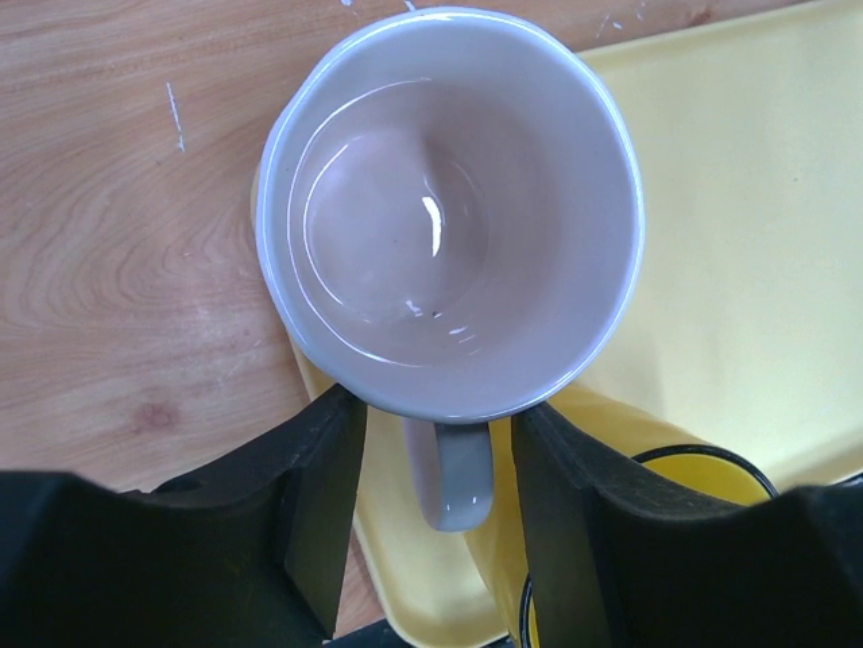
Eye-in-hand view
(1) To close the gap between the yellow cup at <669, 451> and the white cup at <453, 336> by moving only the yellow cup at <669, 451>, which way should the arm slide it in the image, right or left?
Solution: Left
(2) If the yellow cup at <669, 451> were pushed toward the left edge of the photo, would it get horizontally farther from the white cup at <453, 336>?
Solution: No
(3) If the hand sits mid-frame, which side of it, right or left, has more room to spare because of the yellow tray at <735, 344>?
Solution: Left
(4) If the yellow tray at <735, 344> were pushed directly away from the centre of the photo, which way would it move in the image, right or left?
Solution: Right
